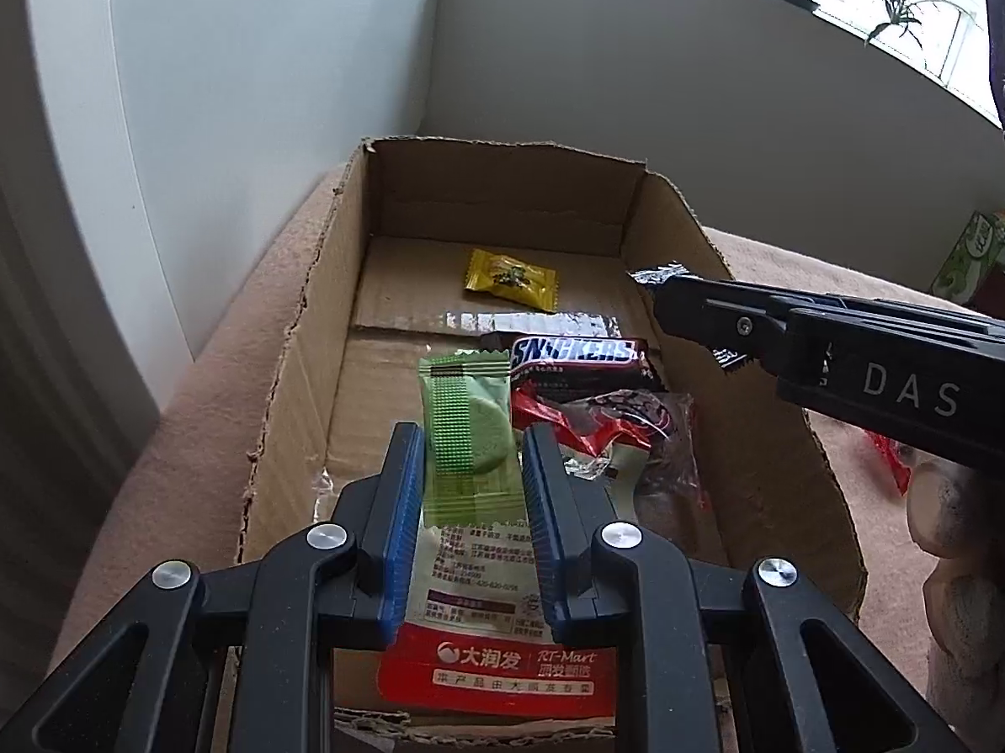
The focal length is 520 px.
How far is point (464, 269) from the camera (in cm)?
27.6
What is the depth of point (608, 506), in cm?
8.9
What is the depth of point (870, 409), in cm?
6.6
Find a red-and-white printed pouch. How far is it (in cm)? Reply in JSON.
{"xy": [497, 638], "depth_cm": 11.9}
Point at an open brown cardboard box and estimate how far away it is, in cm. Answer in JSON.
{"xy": [307, 335], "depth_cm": 16.4}
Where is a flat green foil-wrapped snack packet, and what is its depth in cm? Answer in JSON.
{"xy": [467, 436], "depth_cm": 12.3}
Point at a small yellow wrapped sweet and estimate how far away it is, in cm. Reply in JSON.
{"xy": [511, 278], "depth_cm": 25.9}
